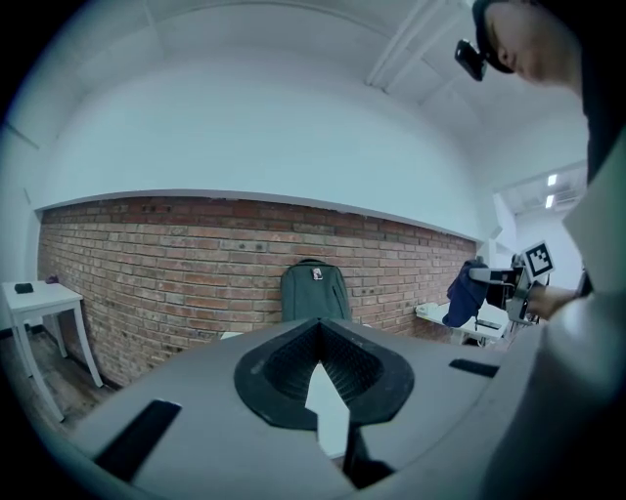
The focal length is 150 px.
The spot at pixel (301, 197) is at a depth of 645 millimeters.
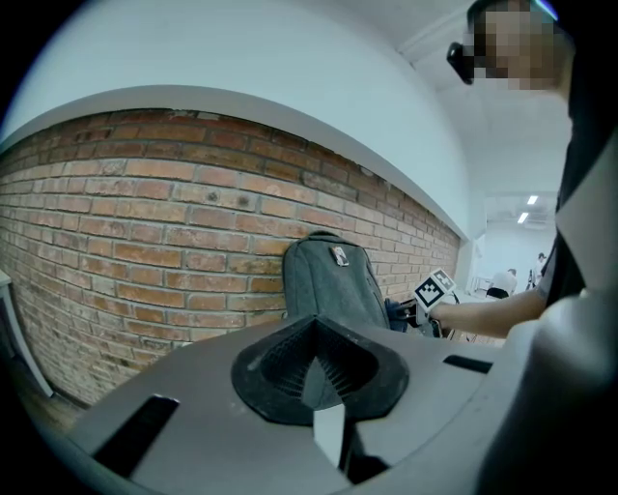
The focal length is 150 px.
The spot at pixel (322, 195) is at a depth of 483 millimeters.
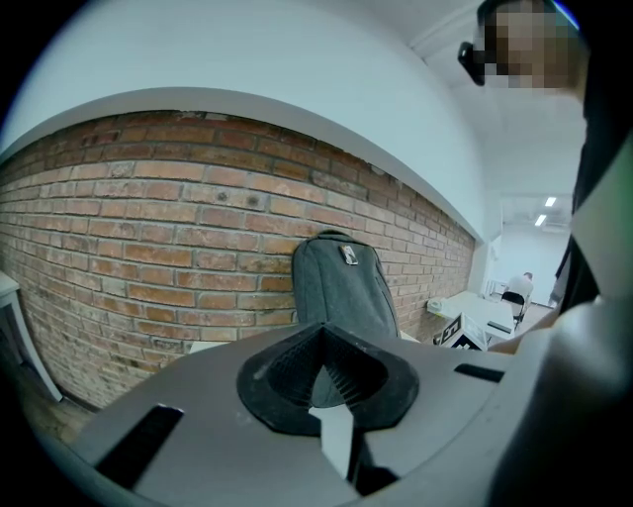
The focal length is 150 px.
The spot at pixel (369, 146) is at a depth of 387 millimeters.
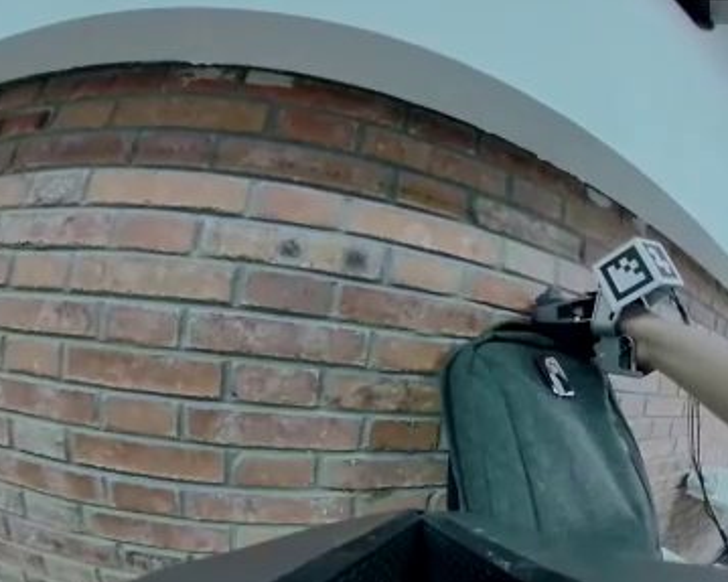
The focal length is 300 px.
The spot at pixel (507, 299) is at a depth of 453 millimeters.
